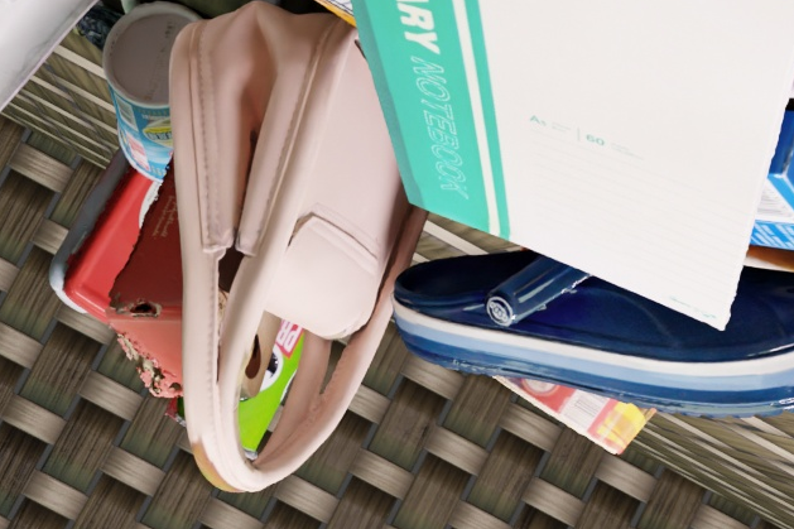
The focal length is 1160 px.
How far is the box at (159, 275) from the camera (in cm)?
67.2
